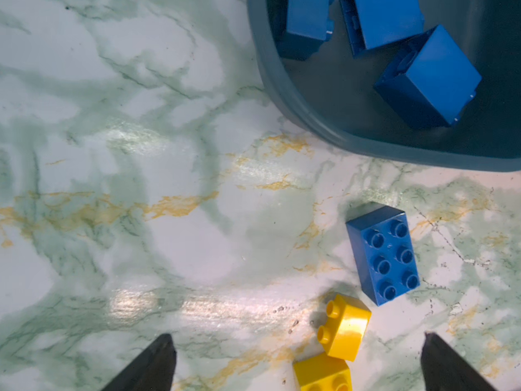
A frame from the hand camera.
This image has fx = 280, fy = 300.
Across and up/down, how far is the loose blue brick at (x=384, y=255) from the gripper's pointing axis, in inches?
right by 2.2 in, down by 0.9 in
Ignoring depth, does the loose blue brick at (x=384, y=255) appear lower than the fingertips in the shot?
no
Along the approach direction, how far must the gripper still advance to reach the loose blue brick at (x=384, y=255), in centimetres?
7.3 cm
